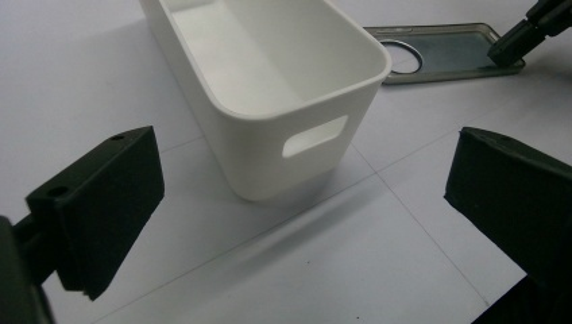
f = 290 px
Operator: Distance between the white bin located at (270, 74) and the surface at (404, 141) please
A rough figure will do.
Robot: The distance from the white bin located at (270, 74) to the surface at (404, 141) is 13 cm.
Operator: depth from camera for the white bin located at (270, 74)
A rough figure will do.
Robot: From where the picture was taken, the white bin located at (270, 74) is about 27 cm away.
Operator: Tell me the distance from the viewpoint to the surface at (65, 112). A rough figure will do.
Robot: As far as I can tell, the surface at (65, 112) is 24 cm from the camera.
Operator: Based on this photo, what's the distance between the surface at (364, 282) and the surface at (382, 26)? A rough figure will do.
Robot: The distance from the surface at (364, 282) to the surface at (382, 26) is 29 cm.
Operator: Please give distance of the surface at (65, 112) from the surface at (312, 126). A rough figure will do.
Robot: A straight line from the surface at (65, 112) to the surface at (312, 126) would be 21 cm long.
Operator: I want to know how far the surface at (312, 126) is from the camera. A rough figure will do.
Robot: In this image, the depth of the surface at (312, 126) is roughly 15 cm.
